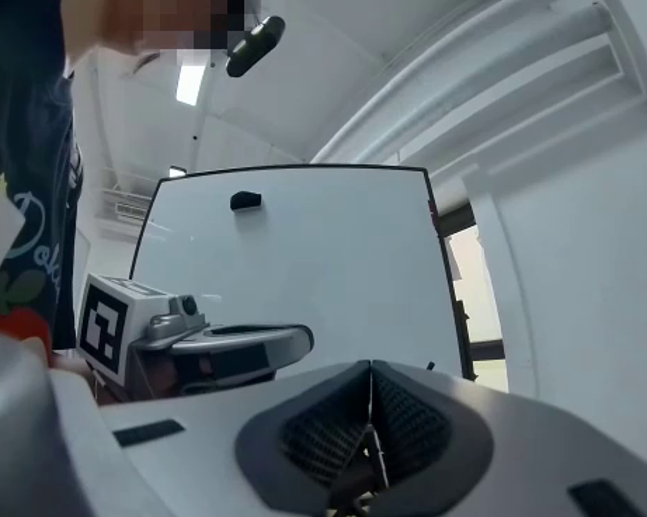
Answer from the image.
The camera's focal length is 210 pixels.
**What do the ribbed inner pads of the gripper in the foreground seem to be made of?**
Black rubber or flexible plastic

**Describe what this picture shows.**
A wide-angle view over a gray gripper with black ribbed jaws shows a similar device with a black-and-white square marker held by a person on the left, in front of a whiteboard in a white room with pipes overhead.

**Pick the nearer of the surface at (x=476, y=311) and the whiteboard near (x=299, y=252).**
The whiteboard near (x=299, y=252).

